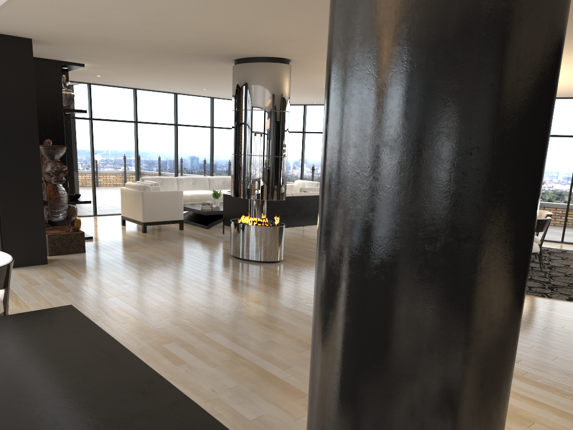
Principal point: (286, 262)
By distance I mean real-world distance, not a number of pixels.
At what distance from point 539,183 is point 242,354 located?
2.62 meters

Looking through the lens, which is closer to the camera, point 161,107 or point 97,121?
point 97,121

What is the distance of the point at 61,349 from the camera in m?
1.27

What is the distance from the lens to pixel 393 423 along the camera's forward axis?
2.00 metres

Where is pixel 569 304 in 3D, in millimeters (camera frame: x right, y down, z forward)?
(3214, 482, 5602)

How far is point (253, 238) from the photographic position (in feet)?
22.8

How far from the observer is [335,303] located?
2.02 metres

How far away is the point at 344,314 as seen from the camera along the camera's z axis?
6.54ft

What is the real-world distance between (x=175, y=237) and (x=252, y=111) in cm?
298

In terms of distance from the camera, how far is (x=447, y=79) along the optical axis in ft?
5.55

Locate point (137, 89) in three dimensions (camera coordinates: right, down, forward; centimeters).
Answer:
(-327, -378, 1083)

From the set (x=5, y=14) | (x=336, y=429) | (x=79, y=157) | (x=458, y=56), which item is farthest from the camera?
(x=79, y=157)

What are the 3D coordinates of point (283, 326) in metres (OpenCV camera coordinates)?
(-0.03, 0.59, 4.54)

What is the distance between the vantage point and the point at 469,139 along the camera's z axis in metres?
1.73

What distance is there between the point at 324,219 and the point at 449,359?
73 cm

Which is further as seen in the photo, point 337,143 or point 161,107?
point 161,107

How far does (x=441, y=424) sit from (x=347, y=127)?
123cm

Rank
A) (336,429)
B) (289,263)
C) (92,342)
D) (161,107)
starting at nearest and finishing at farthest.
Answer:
(92,342) < (336,429) < (289,263) < (161,107)

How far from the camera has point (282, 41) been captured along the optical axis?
5398mm

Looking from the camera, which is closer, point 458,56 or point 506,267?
point 458,56

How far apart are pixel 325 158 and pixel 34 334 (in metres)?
1.23

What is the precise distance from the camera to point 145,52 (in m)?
6.45

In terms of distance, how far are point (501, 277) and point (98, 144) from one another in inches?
403
